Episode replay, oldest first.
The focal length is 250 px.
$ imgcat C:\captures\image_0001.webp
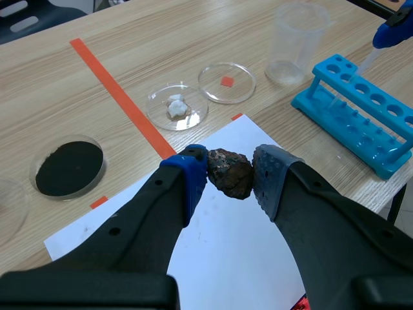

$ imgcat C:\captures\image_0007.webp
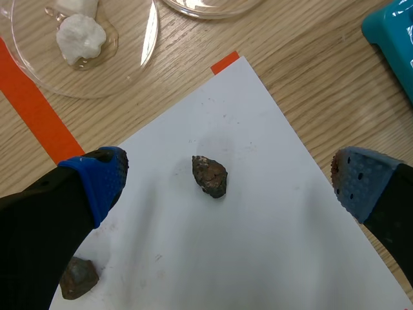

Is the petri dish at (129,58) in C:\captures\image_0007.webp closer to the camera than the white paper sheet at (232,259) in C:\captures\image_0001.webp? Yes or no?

yes

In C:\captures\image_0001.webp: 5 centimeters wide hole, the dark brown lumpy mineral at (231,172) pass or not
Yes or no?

yes

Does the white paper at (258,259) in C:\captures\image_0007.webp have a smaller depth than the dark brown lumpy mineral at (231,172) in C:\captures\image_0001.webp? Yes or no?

no

